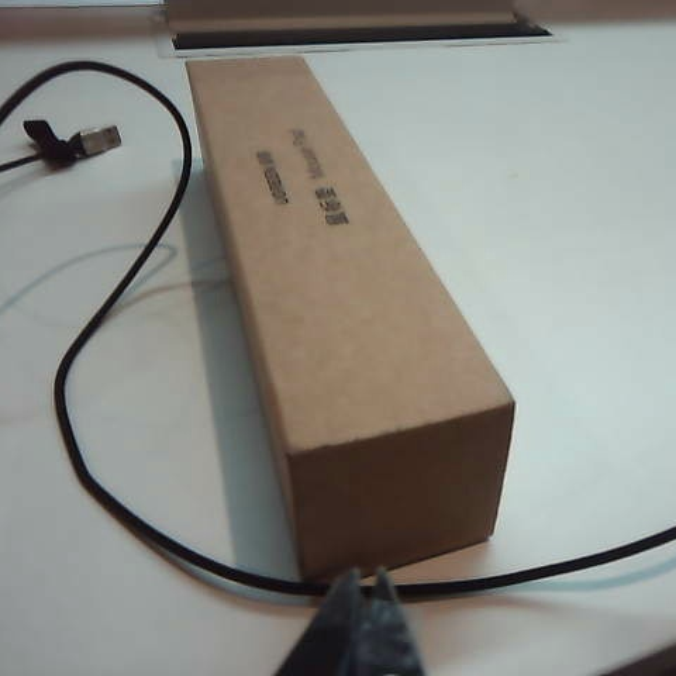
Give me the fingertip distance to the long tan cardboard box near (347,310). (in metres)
0.121 m.
